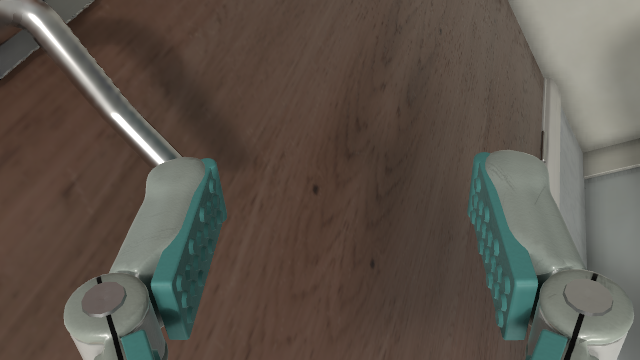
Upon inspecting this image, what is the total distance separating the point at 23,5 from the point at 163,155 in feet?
0.301

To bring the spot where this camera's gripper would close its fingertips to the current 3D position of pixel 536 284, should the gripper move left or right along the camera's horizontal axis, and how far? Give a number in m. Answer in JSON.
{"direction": "right", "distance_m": 0.028}

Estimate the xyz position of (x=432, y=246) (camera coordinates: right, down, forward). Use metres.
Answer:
(0.125, 0.074, 0.675)

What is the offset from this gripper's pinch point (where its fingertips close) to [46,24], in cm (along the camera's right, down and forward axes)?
(-12.6, -7.4, 14.8)

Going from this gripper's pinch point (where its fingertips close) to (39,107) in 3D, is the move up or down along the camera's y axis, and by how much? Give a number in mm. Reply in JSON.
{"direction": "up", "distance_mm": 44}

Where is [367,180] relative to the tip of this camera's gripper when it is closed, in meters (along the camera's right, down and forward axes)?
(0.042, -0.005, 0.474)

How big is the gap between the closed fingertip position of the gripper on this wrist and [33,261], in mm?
238

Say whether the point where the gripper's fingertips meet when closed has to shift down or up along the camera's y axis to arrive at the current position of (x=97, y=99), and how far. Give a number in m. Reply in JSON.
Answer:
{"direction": "up", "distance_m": 0.043}

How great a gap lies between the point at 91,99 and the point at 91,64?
0.016 m

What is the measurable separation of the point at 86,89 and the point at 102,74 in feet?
0.034

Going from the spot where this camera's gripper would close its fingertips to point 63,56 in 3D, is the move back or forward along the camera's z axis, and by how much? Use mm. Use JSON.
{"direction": "forward", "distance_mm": 154}

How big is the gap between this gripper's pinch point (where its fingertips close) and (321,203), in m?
0.401

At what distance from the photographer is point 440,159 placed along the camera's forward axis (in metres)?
0.754

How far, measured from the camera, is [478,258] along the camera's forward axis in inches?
30.50

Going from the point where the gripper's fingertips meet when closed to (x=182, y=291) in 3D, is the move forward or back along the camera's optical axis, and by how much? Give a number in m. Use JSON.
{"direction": "back", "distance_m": 0.018}

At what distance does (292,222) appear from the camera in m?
0.481

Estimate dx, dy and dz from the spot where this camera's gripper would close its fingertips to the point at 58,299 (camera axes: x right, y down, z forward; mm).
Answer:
(-138, 56, 189)

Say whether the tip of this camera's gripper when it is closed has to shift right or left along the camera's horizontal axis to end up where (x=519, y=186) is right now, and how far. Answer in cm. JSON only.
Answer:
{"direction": "right", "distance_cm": 3.1}

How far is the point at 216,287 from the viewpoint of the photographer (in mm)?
399

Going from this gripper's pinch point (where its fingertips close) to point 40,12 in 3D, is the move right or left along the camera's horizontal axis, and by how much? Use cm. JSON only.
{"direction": "left", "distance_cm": 12.8}
